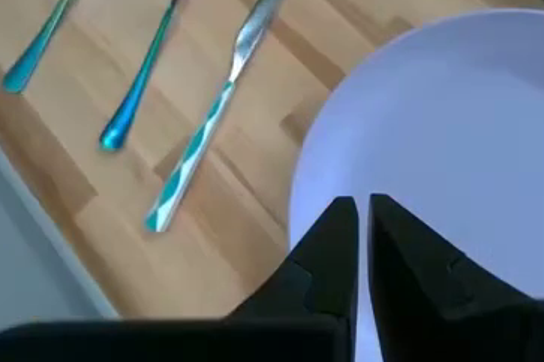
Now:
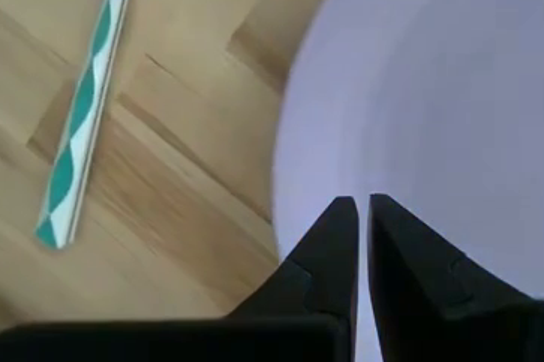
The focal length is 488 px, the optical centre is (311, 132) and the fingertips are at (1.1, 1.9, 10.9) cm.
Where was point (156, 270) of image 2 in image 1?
[209, 257]
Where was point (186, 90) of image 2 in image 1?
[252, 146]
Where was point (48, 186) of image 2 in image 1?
[161, 192]
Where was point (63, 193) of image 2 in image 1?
[170, 196]
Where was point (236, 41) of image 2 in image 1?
[284, 122]
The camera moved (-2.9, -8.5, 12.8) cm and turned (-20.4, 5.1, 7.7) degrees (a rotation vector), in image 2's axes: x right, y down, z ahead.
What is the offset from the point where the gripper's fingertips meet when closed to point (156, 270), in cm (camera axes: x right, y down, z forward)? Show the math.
Match in image 1: (209, 257)
Lens distortion: small
With the camera's turn undone = (209, 257) rotated by (20.4, -5.1, -7.7) degrees = (172, 97)
Parallax in y = 97 - 270 = -173 px
Pixels from centre = 97 - 132 = -35 px
Depth = (focal length * move down - pixels from centre * move ahead) / parallax = (488 * (-8.5) - (-35) * 12.8) / (-173) = (-4148 - (-448)) / (-173) = -3700 / (-173) = 21.4 cm
Right of the camera = (x - centre x) * depth / focal length = (156 - 311) * 21.4 / 488 = -6.8 cm
Down from the camera = (y - centre y) * depth / focal length = (270 - 132) * 21.4 / 488 = 6.1 cm
From the fingertips = (right, down, depth) - fingertips = (-6.8, 6.1, 21.4) - (1.1, 1.9, 10.9) = (-7.9, 4.2, 10.5) cm
Would closing now pinch that exact spot? no
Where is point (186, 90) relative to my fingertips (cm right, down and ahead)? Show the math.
Match in image 1: (252, 146)
Lens distortion: small
With the camera's turn undone = (252, 146) rotated by (20.4, -5.1, -7.7) degrees = (193, -23)
Parallax in y = -23 - 90 = -113 px
Pixels from centre = -23 - 132 = -155 px
Depth = (focal length * move down - pixels from centre * move ahead) / parallax = (488 * (-8.5) - (-155) * 12.8) / (-113) = (-4148 - (-1984)) / (-113) = -2164 / (-113) = 19.2 cm
Right of the camera = (x - centre x) * depth / focal length = (186 - 311) * 19.2 / 488 = -4.9 cm
Down from the camera = (y - centre y) * depth / focal length = (90 - 132) * 19.2 / 488 = -1.7 cm
From the fingertips = (right, down, depth) - fingertips = (-4.9, -1.7, 19.2) - (1.1, 1.9, 10.9) = (-6.0, -3.6, 8.3) cm
Would closing now pinch that exact spot? no
